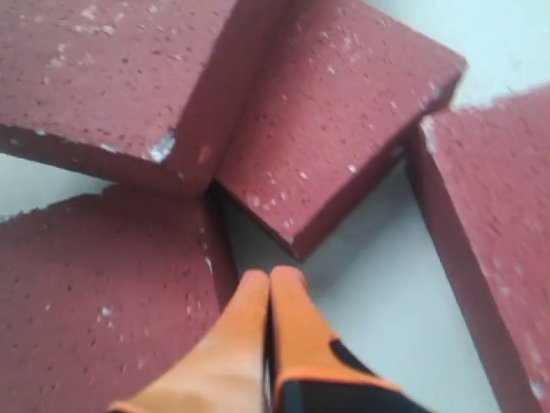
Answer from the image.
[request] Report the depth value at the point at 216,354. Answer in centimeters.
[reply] 7.5
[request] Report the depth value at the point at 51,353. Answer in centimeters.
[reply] 17.6
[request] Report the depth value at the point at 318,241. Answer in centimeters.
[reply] 21.3
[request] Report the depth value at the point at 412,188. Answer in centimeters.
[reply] 22.5
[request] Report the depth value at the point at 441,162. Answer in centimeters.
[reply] 17.8
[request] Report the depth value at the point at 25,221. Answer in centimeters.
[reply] 20.2
